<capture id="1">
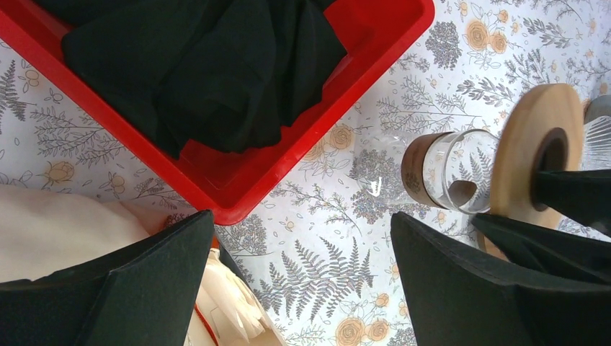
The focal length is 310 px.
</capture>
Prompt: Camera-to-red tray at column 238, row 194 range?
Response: 265 millimeters

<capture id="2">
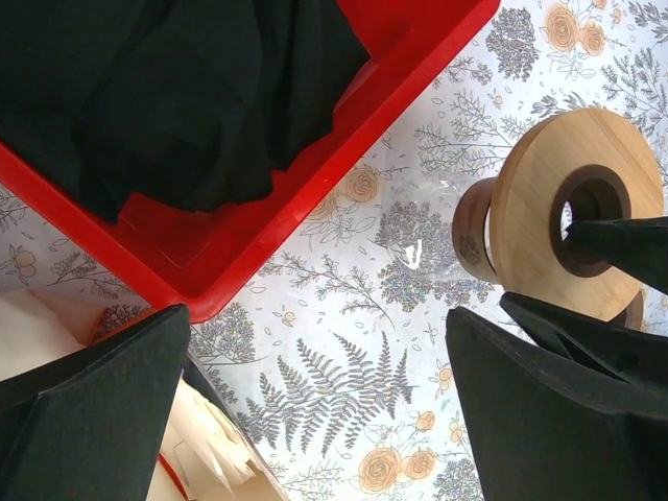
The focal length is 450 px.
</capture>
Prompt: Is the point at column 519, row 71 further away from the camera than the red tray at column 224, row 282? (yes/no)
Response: yes

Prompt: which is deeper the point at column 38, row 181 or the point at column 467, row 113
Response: the point at column 467, row 113

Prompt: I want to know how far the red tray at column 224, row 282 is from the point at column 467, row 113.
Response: 261 millimeters

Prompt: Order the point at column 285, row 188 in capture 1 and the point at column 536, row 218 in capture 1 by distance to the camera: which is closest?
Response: the point at column 536, row 218 in capture 1

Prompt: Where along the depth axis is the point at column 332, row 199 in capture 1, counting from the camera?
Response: 360 millimeters

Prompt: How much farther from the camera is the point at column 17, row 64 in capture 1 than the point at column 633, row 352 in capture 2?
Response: 101 millimeters

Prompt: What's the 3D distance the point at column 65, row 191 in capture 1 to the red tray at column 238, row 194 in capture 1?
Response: 155 millimeters

